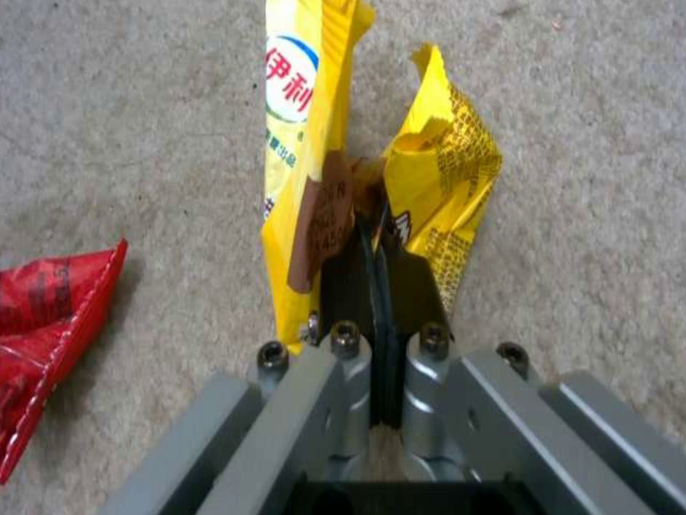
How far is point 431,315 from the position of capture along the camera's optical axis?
0.106 metres

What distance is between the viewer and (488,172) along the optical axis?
0.144 metres

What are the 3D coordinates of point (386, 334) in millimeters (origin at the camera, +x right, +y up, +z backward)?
(13, -17, -103)

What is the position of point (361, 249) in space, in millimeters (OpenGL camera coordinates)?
(7, 2, -125)

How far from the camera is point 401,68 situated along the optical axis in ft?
0.602

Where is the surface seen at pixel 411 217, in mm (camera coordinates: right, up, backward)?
(27, 12, -139)

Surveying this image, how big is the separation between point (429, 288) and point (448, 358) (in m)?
0.023

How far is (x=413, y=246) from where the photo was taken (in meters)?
0.143

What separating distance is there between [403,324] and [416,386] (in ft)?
0.047

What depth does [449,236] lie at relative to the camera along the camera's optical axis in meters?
0.144

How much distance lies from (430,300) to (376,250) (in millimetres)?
25

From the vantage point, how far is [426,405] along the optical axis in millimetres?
95

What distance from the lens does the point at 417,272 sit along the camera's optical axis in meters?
0.118

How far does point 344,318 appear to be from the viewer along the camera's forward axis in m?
0.108

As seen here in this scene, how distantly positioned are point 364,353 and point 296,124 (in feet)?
0.210

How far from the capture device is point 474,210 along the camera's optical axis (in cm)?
14.5
